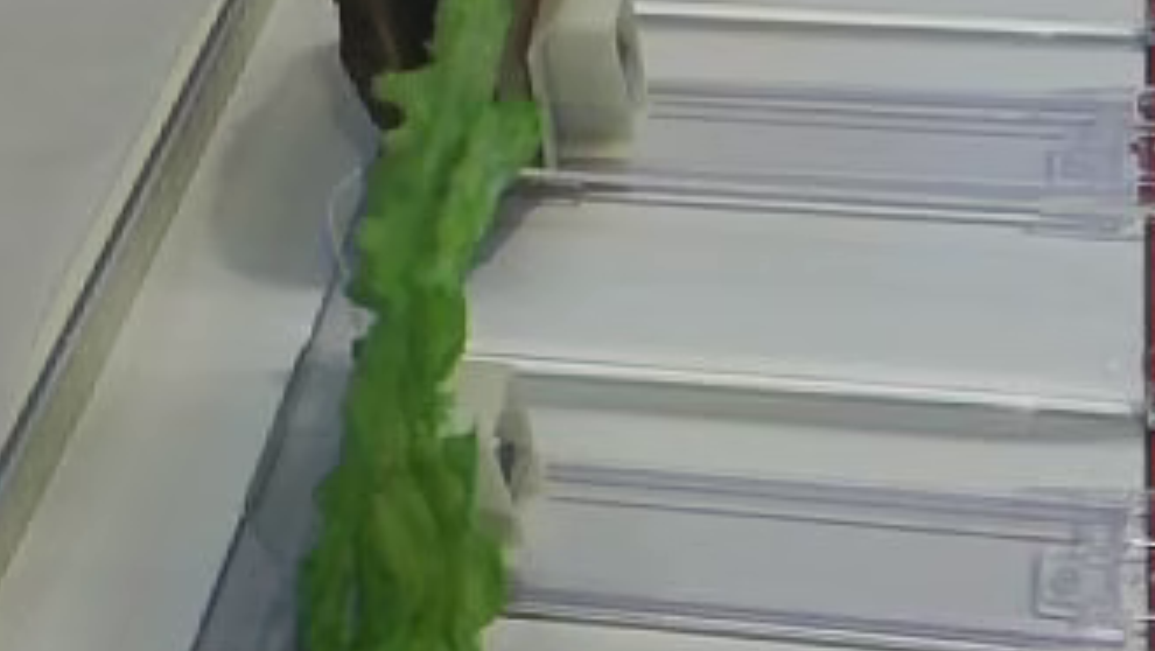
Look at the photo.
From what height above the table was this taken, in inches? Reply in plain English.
It's 11in up.

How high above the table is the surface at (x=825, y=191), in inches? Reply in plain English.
It's 0in up.

